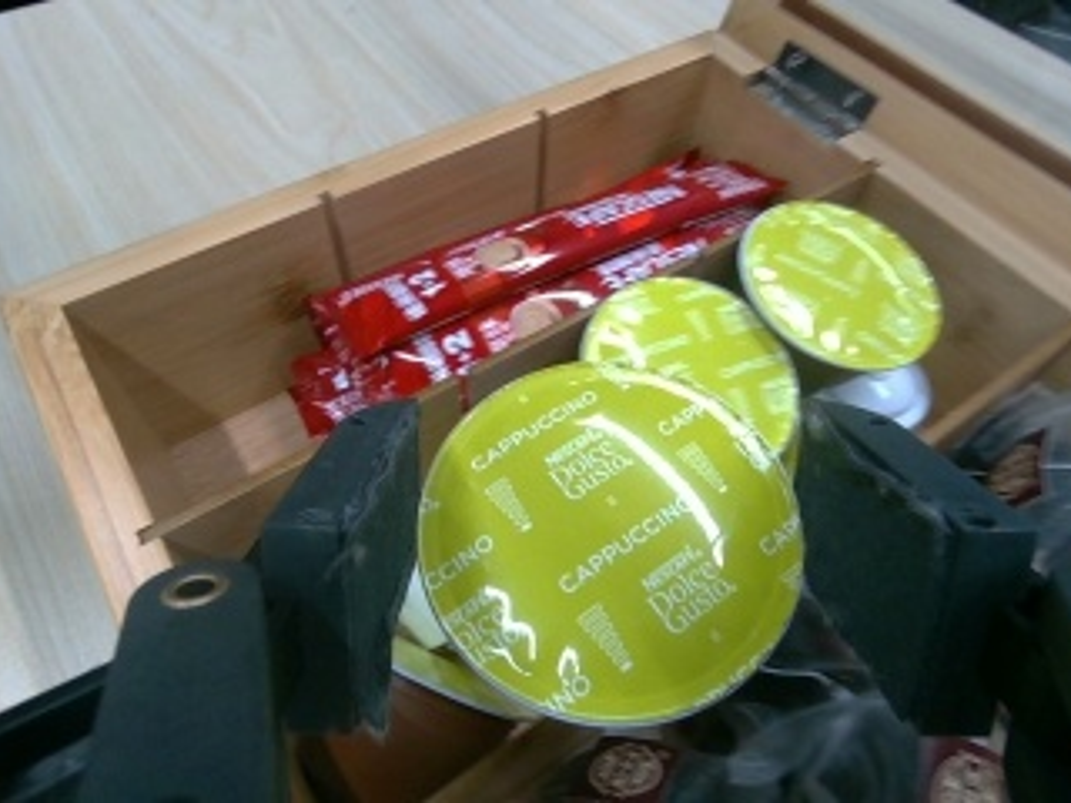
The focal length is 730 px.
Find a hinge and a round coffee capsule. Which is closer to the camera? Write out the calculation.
Hinge: pixel (804, 88), depth ≈ 23.1 cm
Round coffee capsule: pixel (838, 282), depth ≈ 18.2 cm
Compare the depths: 18.2 < 23.1
Closer to the camera: round coffee capsule
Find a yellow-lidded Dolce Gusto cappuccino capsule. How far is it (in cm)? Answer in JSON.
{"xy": [610, 526], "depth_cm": 8.7}
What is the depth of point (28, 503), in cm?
22.0
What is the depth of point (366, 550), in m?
0.074
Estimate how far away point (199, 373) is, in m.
0.209
